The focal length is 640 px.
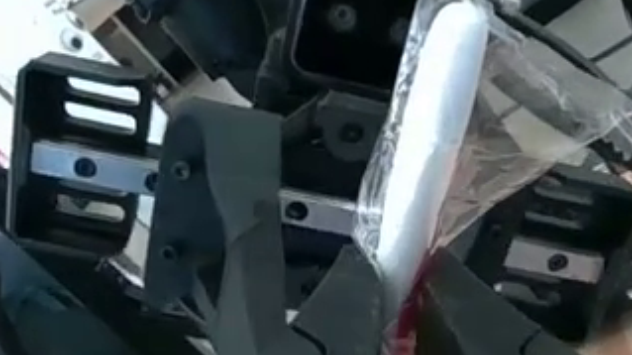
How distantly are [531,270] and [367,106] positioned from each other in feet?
0.238

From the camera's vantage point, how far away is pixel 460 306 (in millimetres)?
81

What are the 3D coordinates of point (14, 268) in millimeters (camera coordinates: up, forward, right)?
(-248, 1787, -823)

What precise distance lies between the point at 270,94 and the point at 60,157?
6.3 centimetres

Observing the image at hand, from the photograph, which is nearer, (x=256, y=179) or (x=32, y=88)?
(x=256, y=179)

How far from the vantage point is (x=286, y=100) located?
7.82 inches

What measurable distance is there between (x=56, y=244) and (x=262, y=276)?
8.9 cm

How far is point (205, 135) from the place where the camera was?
6.39 inches

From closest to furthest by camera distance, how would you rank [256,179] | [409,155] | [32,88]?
[409,155] < [256,179] < [32,88]

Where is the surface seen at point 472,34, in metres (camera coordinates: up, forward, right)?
(0.020, 0.090, 0.022)

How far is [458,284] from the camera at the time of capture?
88 mm

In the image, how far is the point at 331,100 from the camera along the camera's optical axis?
0.624 feet

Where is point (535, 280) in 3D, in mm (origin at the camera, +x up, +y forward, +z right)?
(-33, 203, 70)

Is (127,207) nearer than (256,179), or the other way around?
(256,179)

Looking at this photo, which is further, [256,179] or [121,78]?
[121,78]

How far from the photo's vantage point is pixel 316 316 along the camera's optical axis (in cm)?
7.8

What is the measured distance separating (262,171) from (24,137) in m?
0.073

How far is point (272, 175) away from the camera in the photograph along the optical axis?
0.158 meters

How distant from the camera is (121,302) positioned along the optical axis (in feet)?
2.047

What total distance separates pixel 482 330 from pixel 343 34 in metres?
0.134

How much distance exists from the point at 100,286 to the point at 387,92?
490 mm

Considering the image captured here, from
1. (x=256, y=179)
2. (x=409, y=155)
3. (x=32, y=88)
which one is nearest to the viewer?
(x=409, y=155)

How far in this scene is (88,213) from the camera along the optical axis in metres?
0.200
